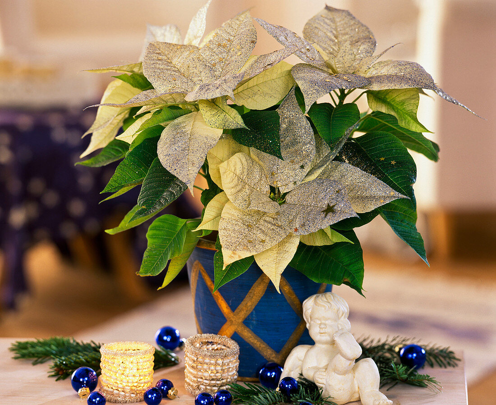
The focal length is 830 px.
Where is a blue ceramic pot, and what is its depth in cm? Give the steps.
Position in the image: (251, 310)
Edge pixels: (188, 274), (312, 343)
Size in pixels = √((312 - 188)² + (343 - 274)²) = 142 px
Real size ≈ 14.3 cm
Distance = focal length · real size / size in pixels = 830 · 14.3 / 142 = 83.6 cm
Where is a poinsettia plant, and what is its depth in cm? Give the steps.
Position in the image: (266, 144)
Edge pixels: (87, 132), (438, 150)
Size in pixels = √((438 - 87)² + (150 - 132)²) = 351 px
Real size ≈ 33.0 cm
Distance = focal length · real size / size in pixels = 830 · 33.0 / 351 = 78.0 cm
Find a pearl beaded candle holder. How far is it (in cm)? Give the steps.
Position in the image: (209, 363)
Edge pixels: (195, 394), (223, 336)
Size in pixels = √((223 - 195)² + (394 - 336)²) = 64 px
Real size ≈ 6.3 cm
Distance = focal length · real size / size in pixels = 830 · 6.3 / 64 = 81.7 cm
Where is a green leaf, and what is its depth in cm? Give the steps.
Position in the image: (392, 177)
Edge pixels: (369, 133), (426, 261)
Size in pixels = √((426 - 369)² + (261 - 133)²) = 140 px
Real size ≈ 13.5 cm
Distance = focal length · real size / size in pixels = 830 · 13.5 / 140 = 80.0 cm
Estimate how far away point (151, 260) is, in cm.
79.4
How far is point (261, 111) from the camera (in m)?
0.786
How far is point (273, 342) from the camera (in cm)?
84.0
